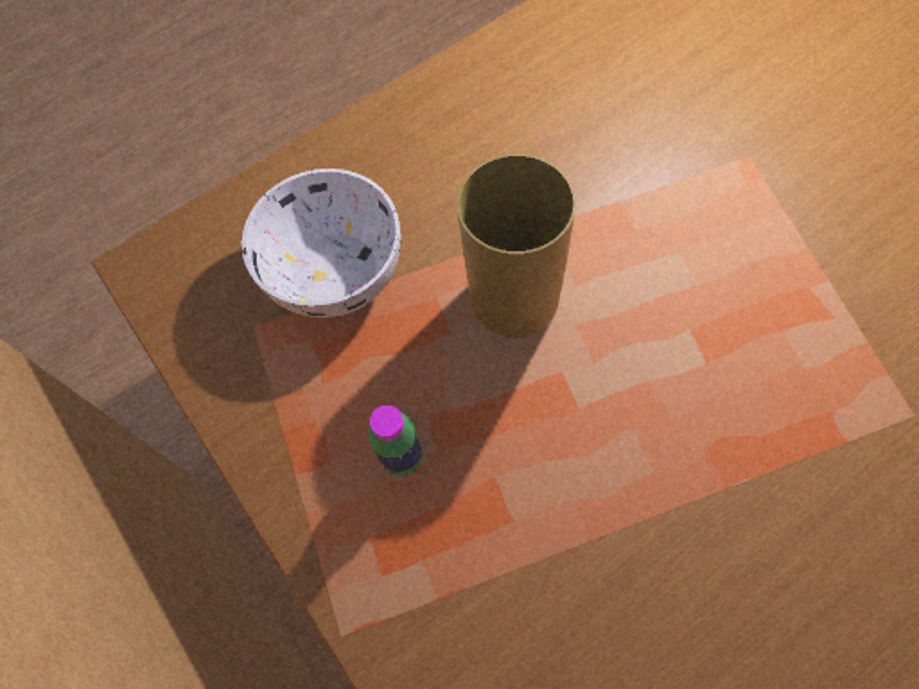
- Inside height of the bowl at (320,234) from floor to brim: 8 cm
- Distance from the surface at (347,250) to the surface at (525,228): 21 cm
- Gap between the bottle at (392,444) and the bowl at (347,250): 13 cm
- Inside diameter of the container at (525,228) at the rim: 10 cm
